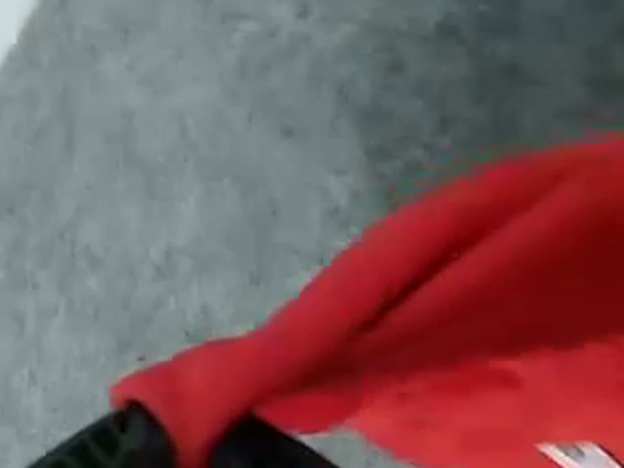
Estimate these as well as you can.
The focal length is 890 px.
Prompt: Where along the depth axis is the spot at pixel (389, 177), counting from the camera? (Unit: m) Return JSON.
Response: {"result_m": 0.282}

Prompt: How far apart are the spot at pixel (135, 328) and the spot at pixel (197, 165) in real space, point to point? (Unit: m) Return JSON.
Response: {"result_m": 0.063}

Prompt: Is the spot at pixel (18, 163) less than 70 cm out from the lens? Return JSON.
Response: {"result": true}

